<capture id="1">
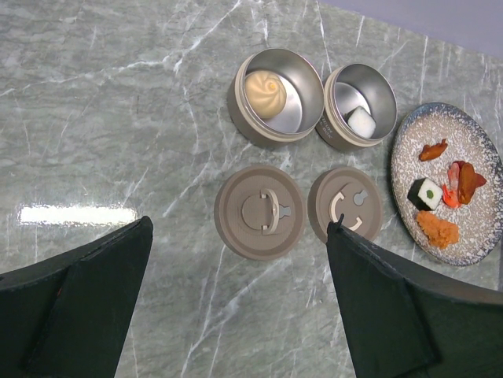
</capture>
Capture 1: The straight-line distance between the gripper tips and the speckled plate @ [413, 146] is 448 mm.
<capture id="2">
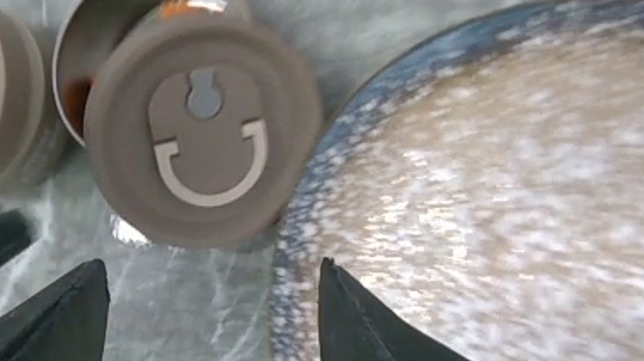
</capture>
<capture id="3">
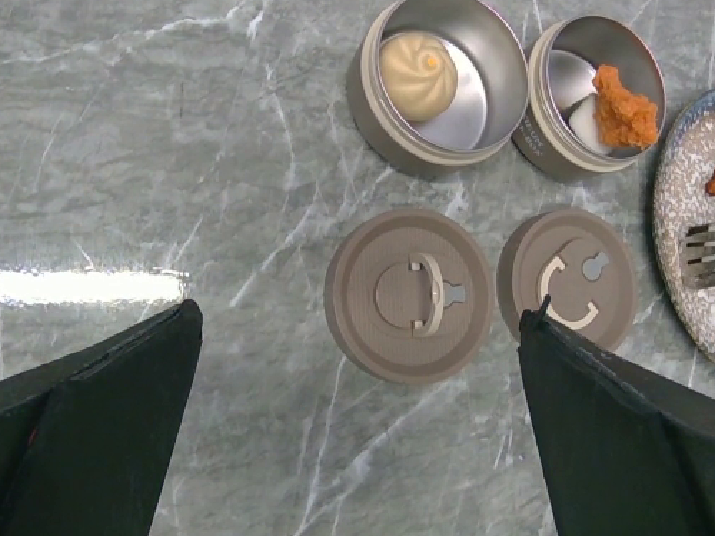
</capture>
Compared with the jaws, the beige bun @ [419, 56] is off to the right.
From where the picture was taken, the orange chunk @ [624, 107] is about 392 mm away.
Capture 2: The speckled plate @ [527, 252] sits 207 mm from the gripper's fingertips.
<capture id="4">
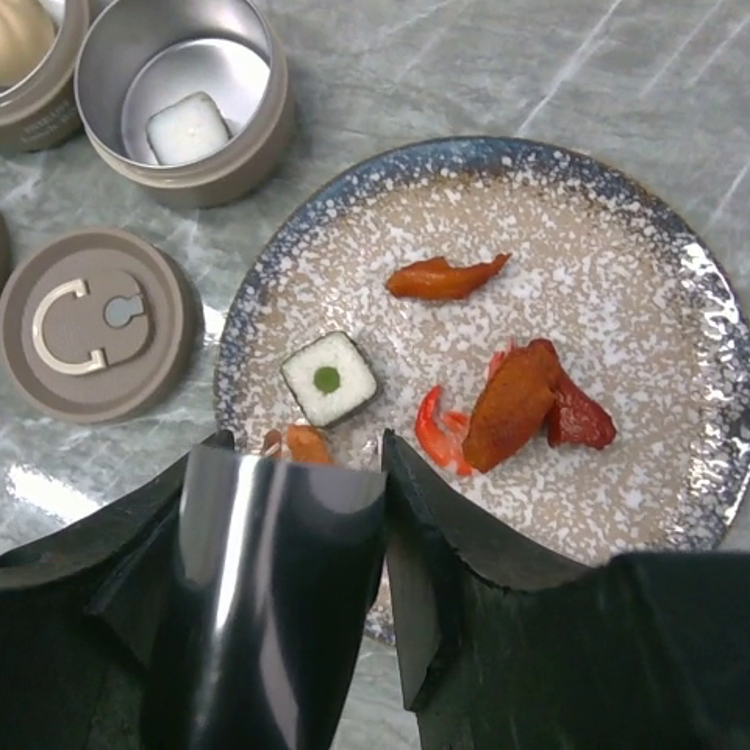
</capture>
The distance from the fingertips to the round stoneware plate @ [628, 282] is 248 mm.
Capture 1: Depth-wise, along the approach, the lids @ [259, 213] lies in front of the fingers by 135 mm.
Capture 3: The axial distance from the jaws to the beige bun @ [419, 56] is 245 mm.
